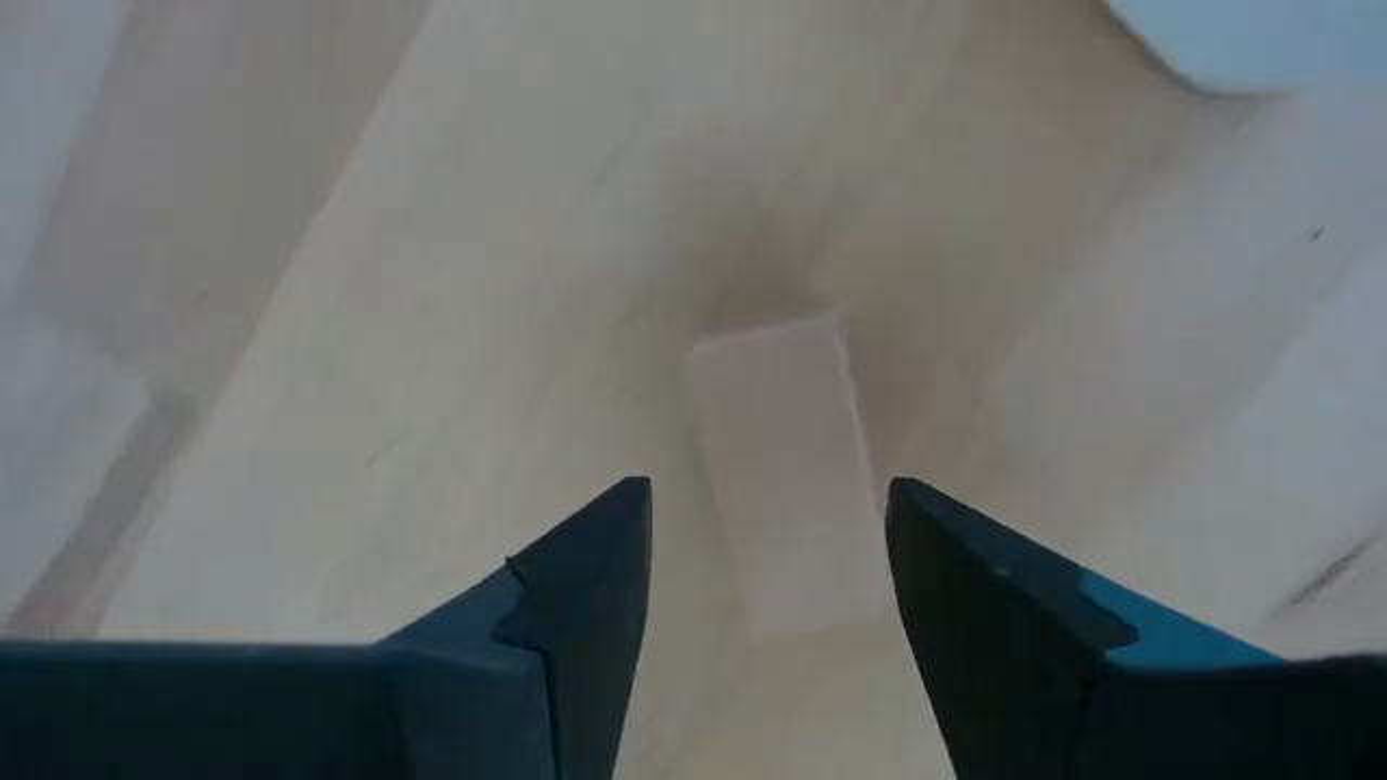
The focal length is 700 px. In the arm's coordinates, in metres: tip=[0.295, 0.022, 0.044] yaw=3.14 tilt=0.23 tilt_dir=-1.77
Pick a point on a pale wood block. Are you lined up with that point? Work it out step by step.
Pale wood block: pixel (783, 482)
Where the gripper would land: (741, 466)
Error right in the picture ~ 0.009 m
Error up in the picture ~ -0.003 m
Picture right, in the arm's axes = (cos(yaw), sin(yaw)) = (cos(3.14), sin(3.14)) = (-1.000, 0.002)
Picture up, in the arm's axes = (-sin(yaw), cos(yaw)) = (-0.002, -1.000)
Move = error right * picture right + error up * picture up = 0.009 * (-1.000, 0.002) + (-0.003) * (-0.002, -1.000) = (-0.009, 0.003) m
Goal = tip + move = (0.295, 0.022) + (-0.009, 0.003) = (0.286, 0.025) m
Length of the move = sqrt((-0.009)**2 + 0.003**2) = 0.009 m
Lined up (within 0.02 m)? 0.009 < 0.02, so yes
